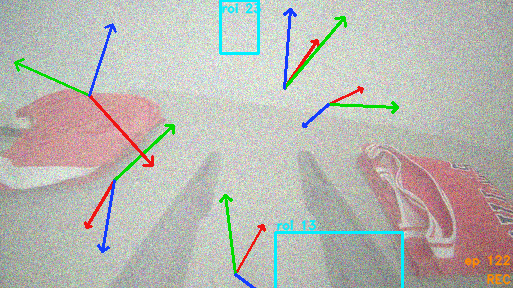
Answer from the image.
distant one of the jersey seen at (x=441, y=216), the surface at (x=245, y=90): the surface at (x=245, y=90)
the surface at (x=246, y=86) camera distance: 601 millimeters
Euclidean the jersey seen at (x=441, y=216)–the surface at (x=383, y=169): 76 millimeters
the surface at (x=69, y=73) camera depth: 578 millimeters
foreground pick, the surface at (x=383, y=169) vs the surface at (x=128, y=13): the surface at (x=383, y=169)
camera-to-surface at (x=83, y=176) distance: 197 millimeters
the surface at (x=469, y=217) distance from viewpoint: 202 millimeters
